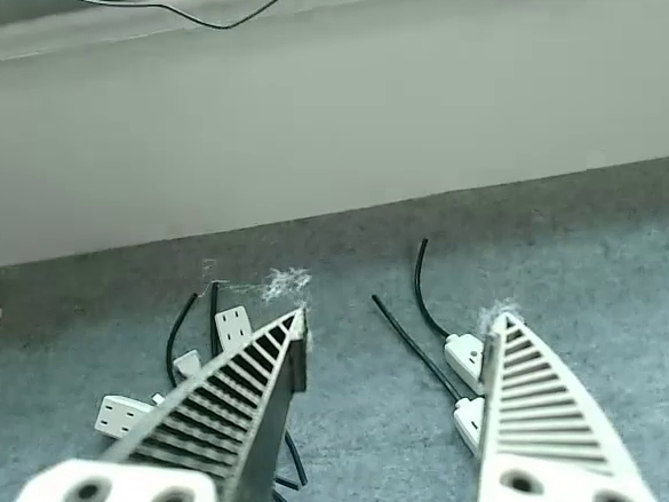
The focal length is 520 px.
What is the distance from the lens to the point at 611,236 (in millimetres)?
514

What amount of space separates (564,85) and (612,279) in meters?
0.201

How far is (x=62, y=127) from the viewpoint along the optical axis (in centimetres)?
47.9

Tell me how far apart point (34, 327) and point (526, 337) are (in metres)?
0.526

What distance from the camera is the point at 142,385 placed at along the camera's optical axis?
17.75 inches

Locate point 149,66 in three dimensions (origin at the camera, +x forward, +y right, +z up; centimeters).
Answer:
(45.1, -16.2, 16.1)

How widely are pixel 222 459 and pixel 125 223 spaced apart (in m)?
0.530

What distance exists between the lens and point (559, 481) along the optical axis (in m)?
0.074

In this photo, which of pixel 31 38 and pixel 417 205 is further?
pixel 417 205

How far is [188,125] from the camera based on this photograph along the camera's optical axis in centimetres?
49.6

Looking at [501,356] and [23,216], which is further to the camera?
[23,216]

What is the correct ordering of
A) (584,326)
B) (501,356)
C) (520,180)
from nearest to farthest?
(501,356)
(584,326)
(520,180)

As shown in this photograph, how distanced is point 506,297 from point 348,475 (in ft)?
0.697

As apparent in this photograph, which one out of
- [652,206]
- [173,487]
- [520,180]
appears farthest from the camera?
[520,180]

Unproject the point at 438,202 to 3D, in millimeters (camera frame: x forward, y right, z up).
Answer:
(575, 116, 54)

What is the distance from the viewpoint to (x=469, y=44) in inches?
18.84

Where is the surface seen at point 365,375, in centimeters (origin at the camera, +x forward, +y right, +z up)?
(43.5, 2.6, -10.4)

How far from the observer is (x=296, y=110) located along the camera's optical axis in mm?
502

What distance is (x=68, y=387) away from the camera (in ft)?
1.503

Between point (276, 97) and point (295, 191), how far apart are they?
115 mm

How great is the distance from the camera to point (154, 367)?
463 mm

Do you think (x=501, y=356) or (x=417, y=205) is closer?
(x=501, y=356)

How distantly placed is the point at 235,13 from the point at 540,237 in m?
0.354
